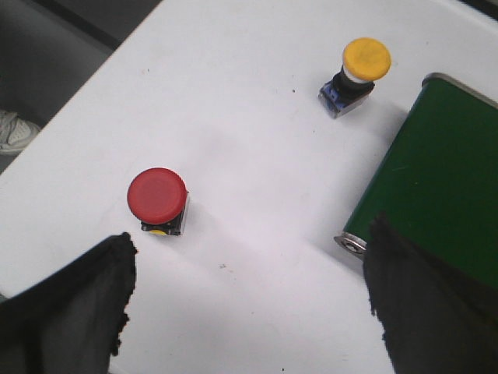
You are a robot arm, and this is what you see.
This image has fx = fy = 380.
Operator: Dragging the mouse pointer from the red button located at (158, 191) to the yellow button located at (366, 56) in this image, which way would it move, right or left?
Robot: Right.
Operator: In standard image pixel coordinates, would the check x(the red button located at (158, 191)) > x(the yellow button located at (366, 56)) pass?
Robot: No.
